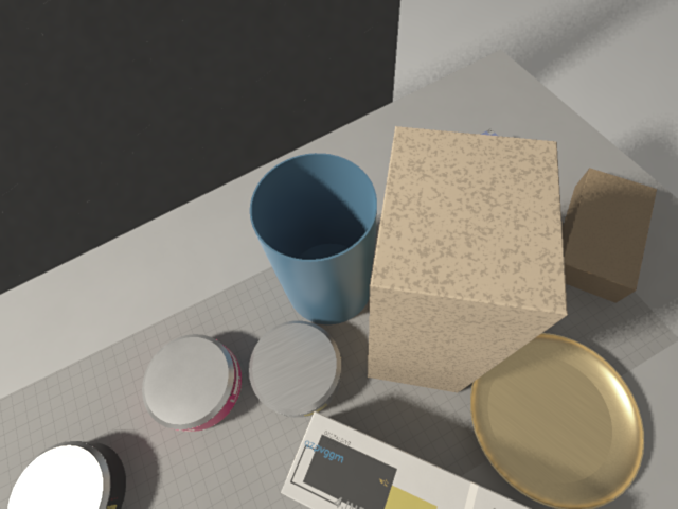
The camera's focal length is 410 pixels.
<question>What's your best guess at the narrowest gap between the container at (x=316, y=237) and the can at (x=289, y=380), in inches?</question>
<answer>0.3</answer>
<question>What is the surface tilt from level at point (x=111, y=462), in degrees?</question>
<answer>89</answer>
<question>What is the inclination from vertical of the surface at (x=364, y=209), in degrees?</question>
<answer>0</answer>
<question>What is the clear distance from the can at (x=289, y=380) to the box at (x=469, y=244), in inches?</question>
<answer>1.0</answer>
